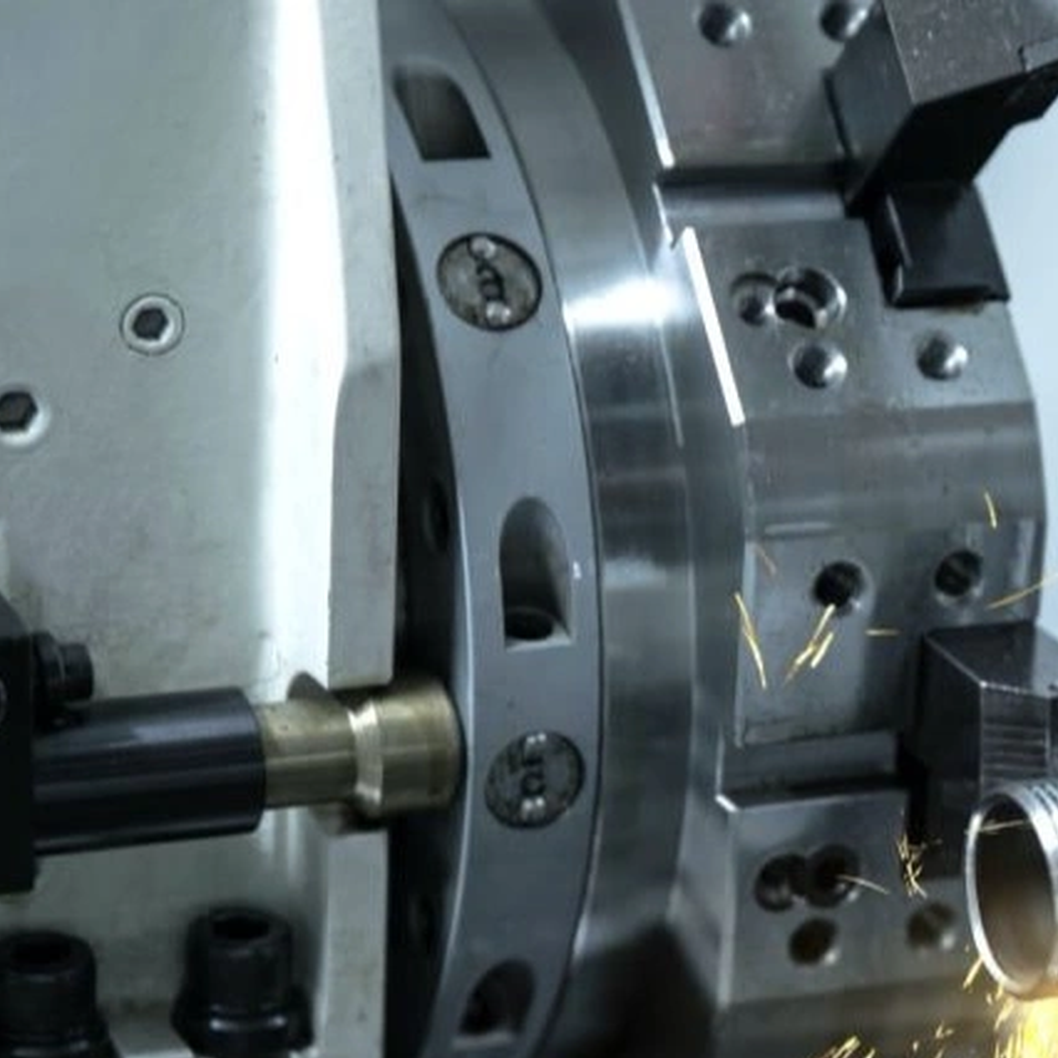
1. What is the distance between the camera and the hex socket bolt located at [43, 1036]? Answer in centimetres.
103.1 centimeters.
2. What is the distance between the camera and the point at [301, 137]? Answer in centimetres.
101.4 centimeters.
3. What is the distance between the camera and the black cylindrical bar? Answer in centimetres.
100.4 centimeters.
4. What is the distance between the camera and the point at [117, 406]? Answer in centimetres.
102.7 centimeters.
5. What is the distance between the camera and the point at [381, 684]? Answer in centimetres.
103.7 centimeters.
